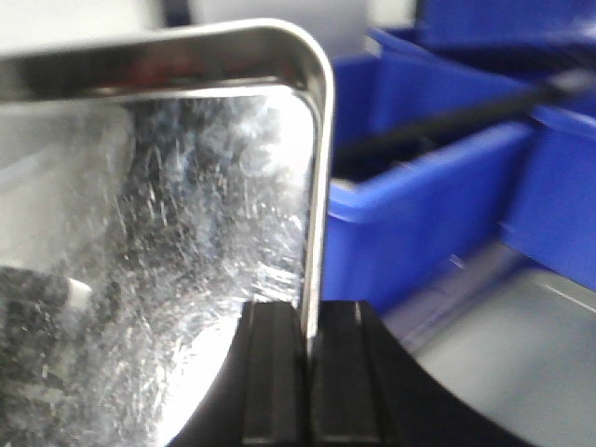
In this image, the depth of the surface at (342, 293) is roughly 41.0 cm.
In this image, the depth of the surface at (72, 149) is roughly 20.3 cm.
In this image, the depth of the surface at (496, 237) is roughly 58.6 cm.
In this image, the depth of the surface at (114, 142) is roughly 19.8 cm.
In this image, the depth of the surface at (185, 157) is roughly 18.7 cm.
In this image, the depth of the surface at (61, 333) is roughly 17.4 cm.
